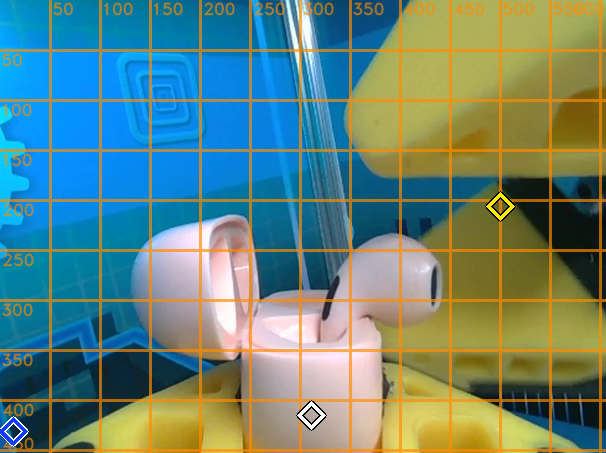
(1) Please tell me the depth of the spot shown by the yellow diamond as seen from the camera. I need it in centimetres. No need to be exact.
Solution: 13 cm
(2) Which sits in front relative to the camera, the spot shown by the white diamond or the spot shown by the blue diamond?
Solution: The spot shown by the white diamond
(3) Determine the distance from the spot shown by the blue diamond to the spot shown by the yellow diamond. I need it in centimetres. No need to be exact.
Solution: 53 cm
